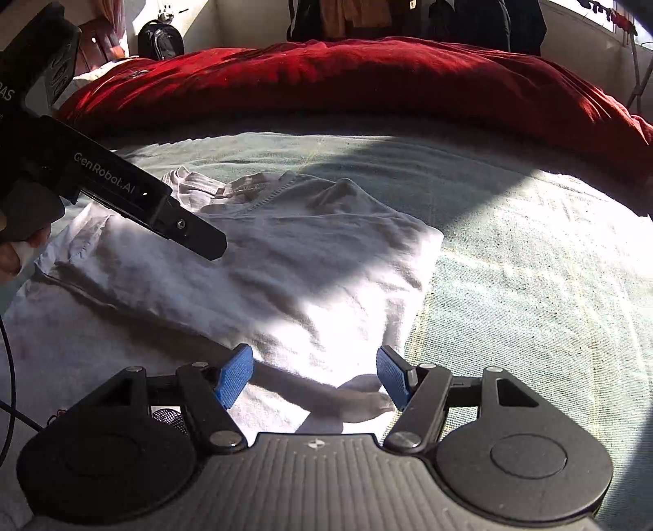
further back: the red blanket at [347, 82] or the spot at [375, 230]: the red blanket at [347, 82]
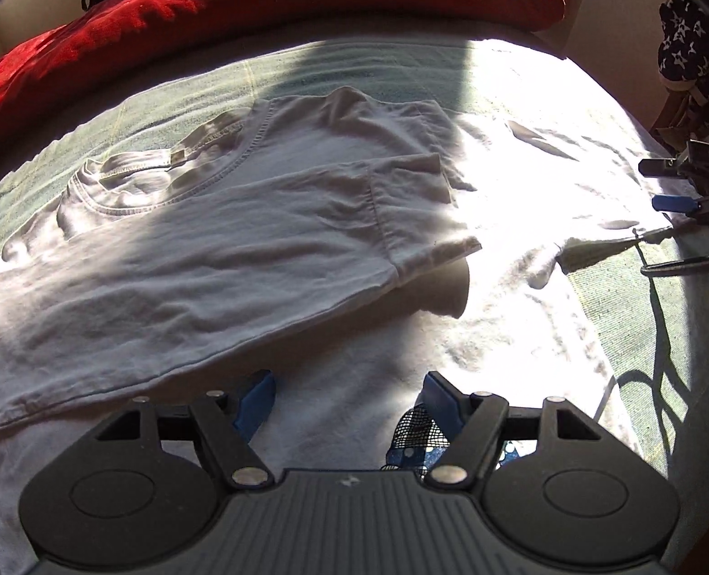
further back: the spot at [234, 88] or the white T-shirt at [245, 227]: the spot at [234, 88]
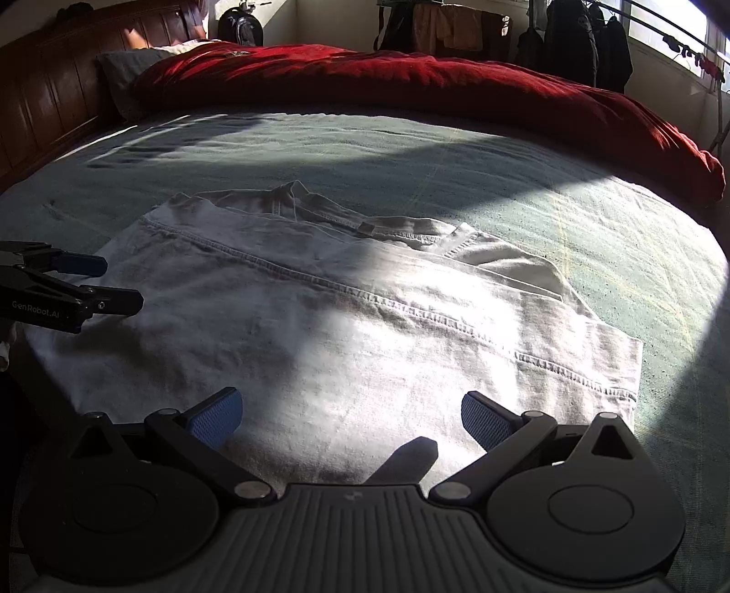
further back: the spot at [172, 184] or the red duvet at [411, 87]: the red duvet at [411, 87]
